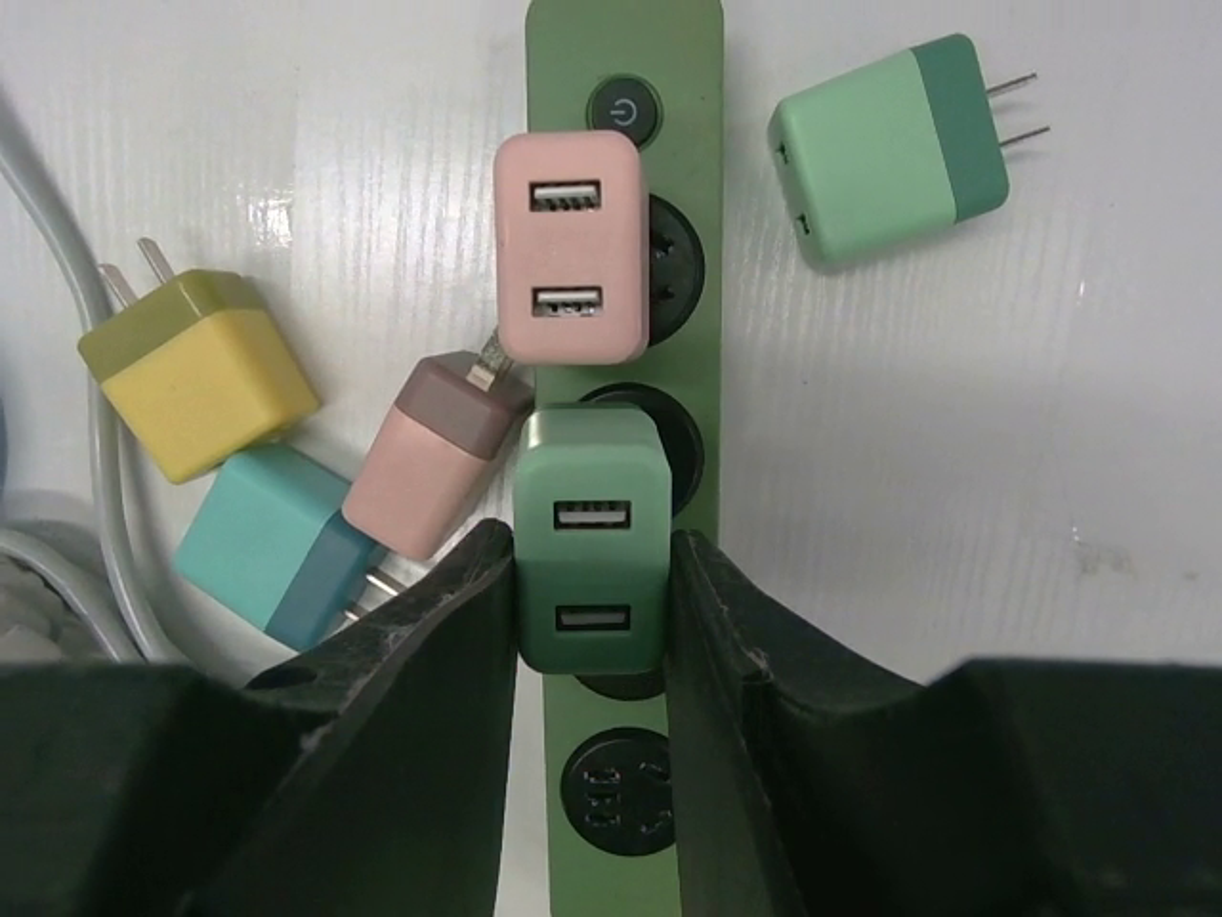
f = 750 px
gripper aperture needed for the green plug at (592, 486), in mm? 25 mm
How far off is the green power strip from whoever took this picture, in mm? 170 mm
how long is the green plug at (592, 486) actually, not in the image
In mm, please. 47 mm
